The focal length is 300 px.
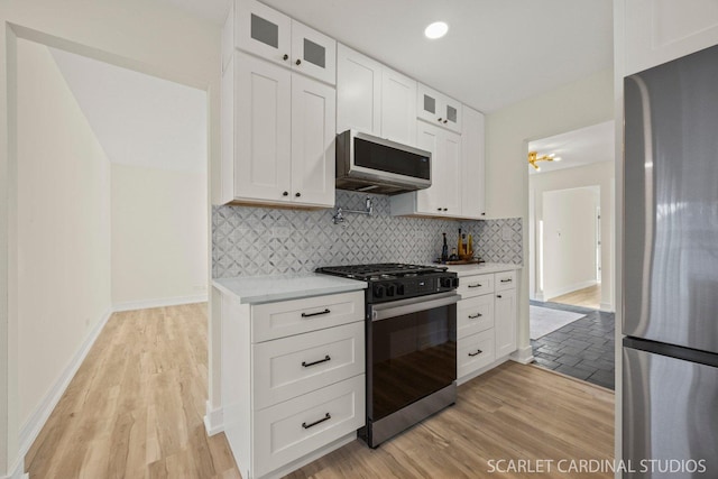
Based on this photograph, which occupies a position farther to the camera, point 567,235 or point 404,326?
point 567,235

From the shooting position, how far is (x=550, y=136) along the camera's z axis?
281cm

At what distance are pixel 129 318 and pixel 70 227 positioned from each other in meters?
2.33

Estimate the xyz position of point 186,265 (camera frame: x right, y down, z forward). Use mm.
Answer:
(-3394, 509, 5926)

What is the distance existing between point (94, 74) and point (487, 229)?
13.0 feet

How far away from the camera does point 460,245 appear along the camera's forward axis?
327 centimetres

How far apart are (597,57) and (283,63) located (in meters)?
2.35

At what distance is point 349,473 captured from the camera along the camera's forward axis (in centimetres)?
154

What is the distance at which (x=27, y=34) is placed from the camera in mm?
1444

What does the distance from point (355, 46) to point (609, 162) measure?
513 cm

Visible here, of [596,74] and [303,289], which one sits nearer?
[303,289]

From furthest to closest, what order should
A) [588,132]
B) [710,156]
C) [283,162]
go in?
1. [588,132]
2. [283,162]
3. [710,156]

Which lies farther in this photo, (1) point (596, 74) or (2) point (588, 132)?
(2) point (588, 132)

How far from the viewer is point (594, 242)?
7.39m

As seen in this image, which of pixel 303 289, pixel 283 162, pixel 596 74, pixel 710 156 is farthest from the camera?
pixel 596 74

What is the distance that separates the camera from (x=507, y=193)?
3.09 metres

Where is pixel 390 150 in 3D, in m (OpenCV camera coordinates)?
(0.23, -0.64, 2.18)

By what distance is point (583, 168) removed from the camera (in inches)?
211

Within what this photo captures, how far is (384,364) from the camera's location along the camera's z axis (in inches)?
69.6

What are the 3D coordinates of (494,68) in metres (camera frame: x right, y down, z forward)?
(1.10, -1.39, 2.45)

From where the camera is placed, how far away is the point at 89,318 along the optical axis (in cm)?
361

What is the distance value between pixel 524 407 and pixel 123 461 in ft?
8.22

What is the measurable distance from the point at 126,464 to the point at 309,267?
148cm
